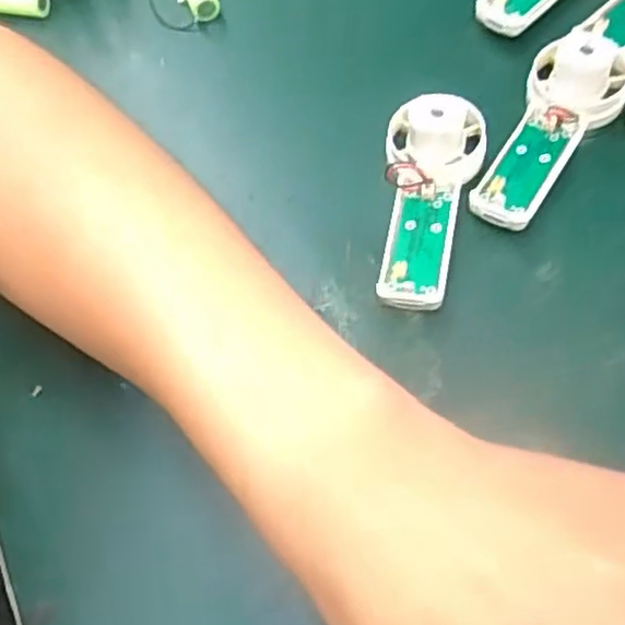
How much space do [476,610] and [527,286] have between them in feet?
0.480

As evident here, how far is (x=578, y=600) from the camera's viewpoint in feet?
0.556

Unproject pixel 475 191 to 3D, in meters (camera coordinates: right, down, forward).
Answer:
(0.064, -0.047, 0.297)

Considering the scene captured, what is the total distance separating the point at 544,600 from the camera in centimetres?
17.1

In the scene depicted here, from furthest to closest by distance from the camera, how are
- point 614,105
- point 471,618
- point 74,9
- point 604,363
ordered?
point 74,9, point 614,105, point 604,363, point 471,618

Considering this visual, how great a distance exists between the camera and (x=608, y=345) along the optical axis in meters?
0.275

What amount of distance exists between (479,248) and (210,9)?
18.5 cm

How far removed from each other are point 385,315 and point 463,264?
0.038 meters

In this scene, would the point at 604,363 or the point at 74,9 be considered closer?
the point at 604,363

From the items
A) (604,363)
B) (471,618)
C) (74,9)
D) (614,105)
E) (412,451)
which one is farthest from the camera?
(74,9)

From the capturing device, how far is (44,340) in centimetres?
30.6

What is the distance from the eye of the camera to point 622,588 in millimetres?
169

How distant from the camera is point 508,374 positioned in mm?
275

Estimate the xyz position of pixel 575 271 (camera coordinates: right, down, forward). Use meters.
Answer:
(0.100, -0.016, 0.291)

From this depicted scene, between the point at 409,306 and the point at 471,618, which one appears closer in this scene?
the point at 471,618

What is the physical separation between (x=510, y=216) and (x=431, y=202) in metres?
0.031

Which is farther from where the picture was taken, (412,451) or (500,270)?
(500,270)

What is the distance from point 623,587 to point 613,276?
14.7 cm

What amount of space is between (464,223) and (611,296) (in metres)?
0.061

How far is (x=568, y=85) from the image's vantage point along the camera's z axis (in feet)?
1.003

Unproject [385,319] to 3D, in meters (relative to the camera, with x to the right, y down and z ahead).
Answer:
(0.027, 0.003, 0.283)

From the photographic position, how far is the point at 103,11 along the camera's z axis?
38.9 centimetres

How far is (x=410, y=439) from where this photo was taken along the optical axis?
20.1 cm
